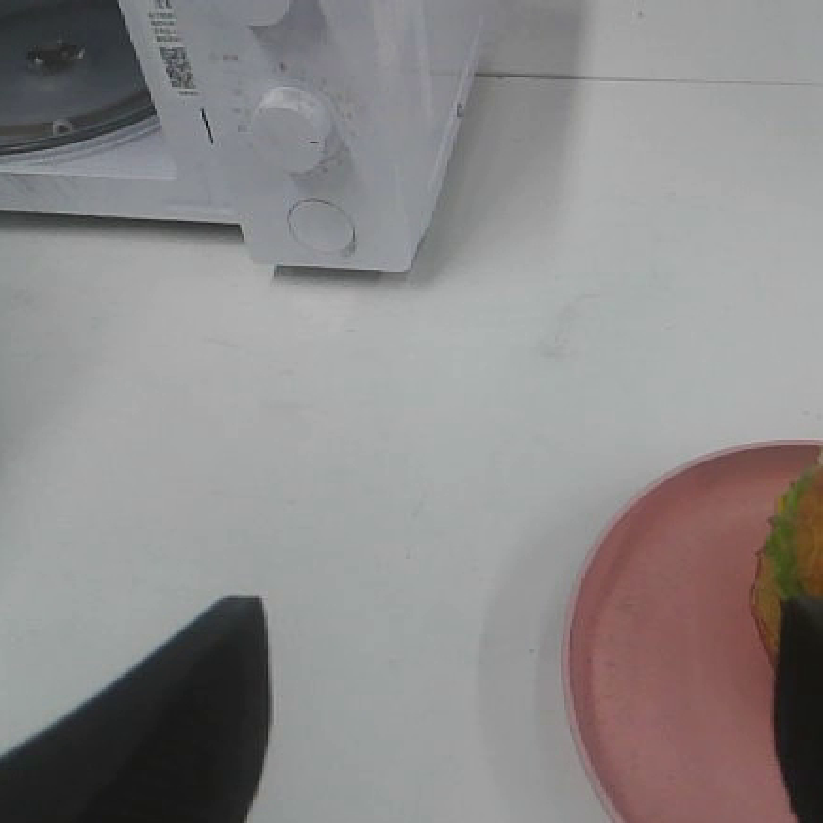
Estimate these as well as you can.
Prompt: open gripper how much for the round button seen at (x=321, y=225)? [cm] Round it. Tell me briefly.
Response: I'd say 4 cm.

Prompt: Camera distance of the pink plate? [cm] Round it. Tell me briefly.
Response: It's about 37 cm away.

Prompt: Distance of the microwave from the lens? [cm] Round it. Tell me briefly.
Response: It's about 45 cm away.

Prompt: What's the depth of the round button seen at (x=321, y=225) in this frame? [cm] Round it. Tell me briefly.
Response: 51 cm from the camera.

